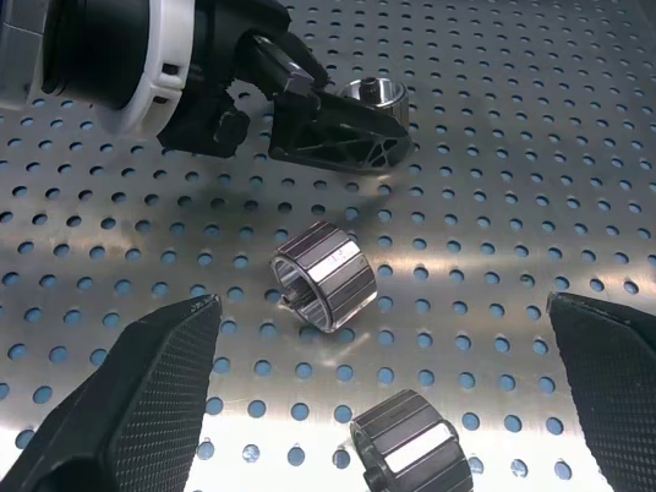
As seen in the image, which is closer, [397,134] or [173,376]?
[173,376]

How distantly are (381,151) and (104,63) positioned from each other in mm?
133

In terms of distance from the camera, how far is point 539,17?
0.38 m

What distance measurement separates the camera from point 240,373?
19.5cm

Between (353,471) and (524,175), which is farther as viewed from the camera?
(524,175)

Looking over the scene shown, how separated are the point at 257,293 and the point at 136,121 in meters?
0.09

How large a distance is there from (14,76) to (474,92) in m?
0.26

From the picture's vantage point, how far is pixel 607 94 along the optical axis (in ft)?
1.06

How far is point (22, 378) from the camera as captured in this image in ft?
0.61

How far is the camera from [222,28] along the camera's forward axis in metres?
0.17

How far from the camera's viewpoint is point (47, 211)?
9.08 inches

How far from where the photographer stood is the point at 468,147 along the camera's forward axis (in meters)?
0.28

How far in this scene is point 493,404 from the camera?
19.6cm

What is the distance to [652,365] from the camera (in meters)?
0.07

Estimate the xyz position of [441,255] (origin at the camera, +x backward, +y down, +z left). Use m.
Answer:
(-0.235, 0.005, -0.055)

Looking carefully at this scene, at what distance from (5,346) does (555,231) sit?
0.846ft

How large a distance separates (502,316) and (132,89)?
17.7cm

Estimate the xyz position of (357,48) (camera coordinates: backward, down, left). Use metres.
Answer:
(-0.335, -0.136, -0.021)

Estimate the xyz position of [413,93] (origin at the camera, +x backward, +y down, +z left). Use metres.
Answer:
(-0.308, -0.097, -0.054)

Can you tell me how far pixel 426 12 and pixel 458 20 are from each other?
0.081 ft

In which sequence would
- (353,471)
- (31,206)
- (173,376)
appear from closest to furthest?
(173,376) < (353,471) < (31,206)

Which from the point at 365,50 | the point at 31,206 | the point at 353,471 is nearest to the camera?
the point at 353,471
